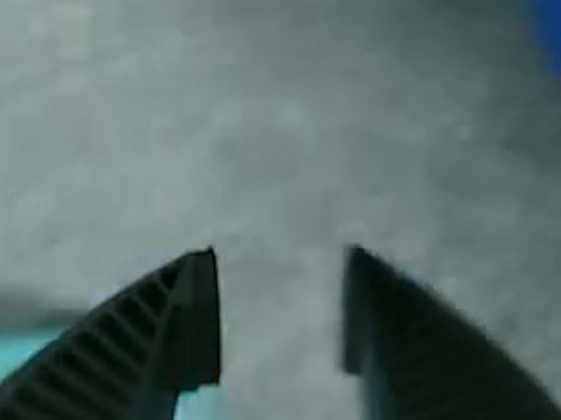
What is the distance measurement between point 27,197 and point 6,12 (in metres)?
0.048

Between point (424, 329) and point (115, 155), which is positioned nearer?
point (424, 329)

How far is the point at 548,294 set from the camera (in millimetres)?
215

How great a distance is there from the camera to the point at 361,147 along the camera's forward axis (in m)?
0.208

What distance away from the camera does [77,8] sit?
0.212 meters

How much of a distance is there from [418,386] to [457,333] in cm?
1.5

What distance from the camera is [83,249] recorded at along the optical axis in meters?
0.227

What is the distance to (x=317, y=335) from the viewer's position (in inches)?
8.76

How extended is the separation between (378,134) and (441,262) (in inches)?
1.39

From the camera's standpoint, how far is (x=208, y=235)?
8.66 inches

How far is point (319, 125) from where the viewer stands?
0.679 feet

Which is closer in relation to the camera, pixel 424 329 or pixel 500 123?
pixel 424 329

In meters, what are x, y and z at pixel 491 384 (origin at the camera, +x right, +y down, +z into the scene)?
(0.024, 0.020, 0.105)

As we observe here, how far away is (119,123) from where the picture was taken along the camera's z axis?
21.8cm

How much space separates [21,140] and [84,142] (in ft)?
0.058

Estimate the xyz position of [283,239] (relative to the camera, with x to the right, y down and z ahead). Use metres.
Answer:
(0.001, 0.007, 0.217)

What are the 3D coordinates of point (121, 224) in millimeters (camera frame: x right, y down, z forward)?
(-41, 4, 224)

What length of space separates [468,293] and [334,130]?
0.170 feet

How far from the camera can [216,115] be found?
0.212m
